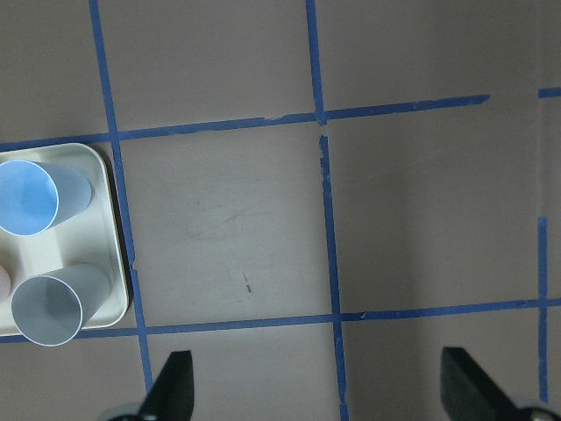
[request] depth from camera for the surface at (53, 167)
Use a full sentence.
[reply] From the lens, the surface at (53, 167) is about 17in away.
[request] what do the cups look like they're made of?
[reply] they seem to be made of plastic.
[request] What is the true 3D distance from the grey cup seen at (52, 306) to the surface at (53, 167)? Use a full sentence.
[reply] The estimated distance from the surface at (53, 167) to the grey cup seen at (52, 306) is 6in.
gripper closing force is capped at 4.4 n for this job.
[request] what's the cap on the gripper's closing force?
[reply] 4.4 n
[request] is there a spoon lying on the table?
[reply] no, there isn't
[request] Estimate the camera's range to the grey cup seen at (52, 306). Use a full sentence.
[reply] In camera coordinates, the grey cup seen at (52, 306) has a depth of 19in.
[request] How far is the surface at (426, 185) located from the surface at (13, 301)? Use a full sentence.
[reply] The 3D distance between the surface at (426, 185) and the surface at (13, 301) comes to 18in.
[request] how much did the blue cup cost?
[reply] the photo can't show what it cost.
